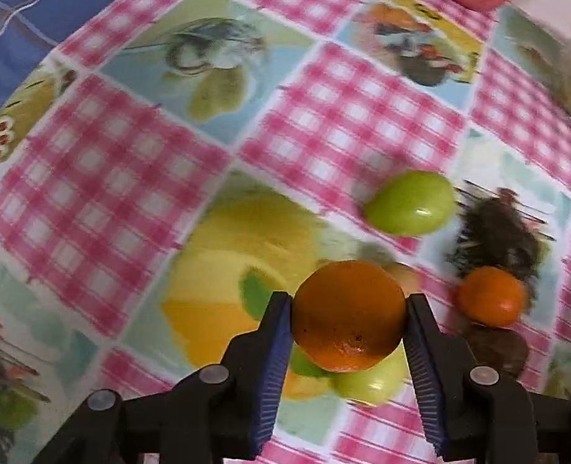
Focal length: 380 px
Input: camera distance: the point at (539, 28) less than the point at (221, 321)? (yes/no)
Output: no
Input: What's the difference between how far the point at (248, 67) is and how far the point at (502, 276) is from the camera? Tell me briefly.
Output: 2.3 inches.
Input: In terms of distance from the camera, does the point at (152, 67) exceed the point at (394, 221)? (yes/no)
Output: yes
Input: Find the depth of the point at (151, 51). Tell me briefly.
Output: It's 9.2 inches away.
